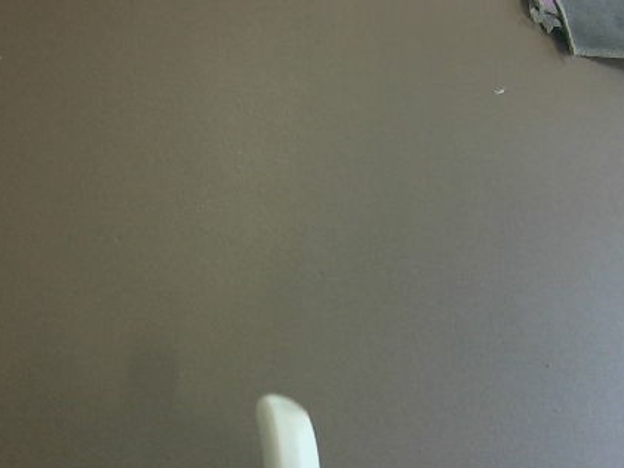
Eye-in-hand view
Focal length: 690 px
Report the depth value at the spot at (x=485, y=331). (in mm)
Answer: 337 millimeters
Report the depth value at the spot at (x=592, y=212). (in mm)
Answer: 414 millimeters
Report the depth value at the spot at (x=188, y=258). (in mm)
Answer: 273 millimeters
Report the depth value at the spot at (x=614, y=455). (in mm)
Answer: 347 millimeters
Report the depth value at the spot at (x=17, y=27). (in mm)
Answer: 275 millimeters
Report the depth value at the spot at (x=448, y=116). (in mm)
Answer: 384 millimeters
